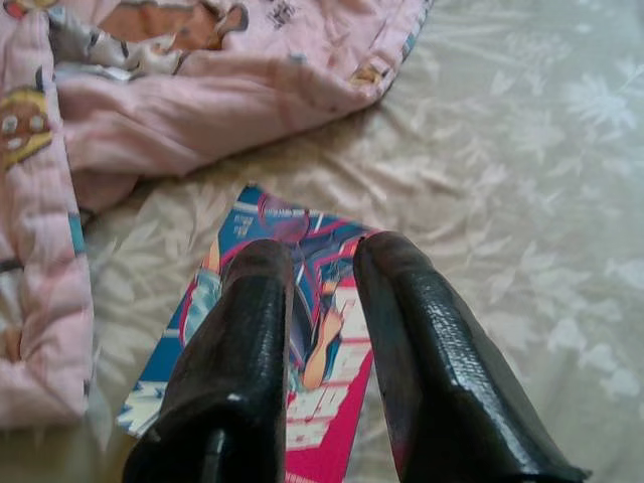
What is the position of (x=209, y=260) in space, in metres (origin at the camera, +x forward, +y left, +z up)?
(0.319, 0.089, -0.021)

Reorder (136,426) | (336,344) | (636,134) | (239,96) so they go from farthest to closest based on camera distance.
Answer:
(636,134)
(239,96)
(336,344)
(136,426)

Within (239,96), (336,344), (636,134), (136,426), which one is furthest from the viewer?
(636,134)

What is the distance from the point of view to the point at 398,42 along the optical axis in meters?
0.50

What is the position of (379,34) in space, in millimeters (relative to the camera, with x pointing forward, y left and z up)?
(500, -73, 248)

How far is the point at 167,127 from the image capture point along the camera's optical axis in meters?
0.35

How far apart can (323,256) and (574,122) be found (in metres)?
0.35

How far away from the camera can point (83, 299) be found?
29.0 cm

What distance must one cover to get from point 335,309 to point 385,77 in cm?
27.9

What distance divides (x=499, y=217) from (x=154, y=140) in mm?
325

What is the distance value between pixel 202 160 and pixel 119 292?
0.451 ft

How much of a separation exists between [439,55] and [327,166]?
252 mm

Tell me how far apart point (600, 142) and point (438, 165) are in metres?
0.20

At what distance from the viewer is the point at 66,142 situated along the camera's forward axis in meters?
0.33

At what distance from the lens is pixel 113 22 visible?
0.48 m

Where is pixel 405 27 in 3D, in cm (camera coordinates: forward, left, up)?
(52.2, -10.9, 26.8)

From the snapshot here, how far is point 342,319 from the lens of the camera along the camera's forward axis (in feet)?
1.02

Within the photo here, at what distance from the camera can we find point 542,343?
31.7cm

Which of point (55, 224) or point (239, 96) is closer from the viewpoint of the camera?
point (55, 224)

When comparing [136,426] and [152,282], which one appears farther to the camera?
[152,282]

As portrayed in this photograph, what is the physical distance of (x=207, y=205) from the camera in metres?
0.36

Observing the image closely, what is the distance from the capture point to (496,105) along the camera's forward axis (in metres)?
0.48

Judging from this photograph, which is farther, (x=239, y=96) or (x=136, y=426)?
(x=239, y=96)
